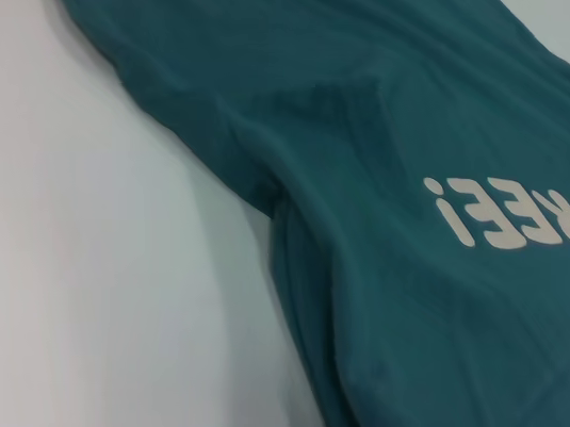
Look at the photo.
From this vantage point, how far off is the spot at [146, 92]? approx. 30.6 cm
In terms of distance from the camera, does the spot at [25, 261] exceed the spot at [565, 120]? no
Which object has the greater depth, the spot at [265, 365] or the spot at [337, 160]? the spot at [337, 160]
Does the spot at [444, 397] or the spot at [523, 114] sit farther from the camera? the spot at [523, 114]
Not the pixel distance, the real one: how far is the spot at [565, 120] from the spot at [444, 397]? approx. 36.5 cm
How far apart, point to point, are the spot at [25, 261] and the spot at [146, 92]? approx. 11.5 cm
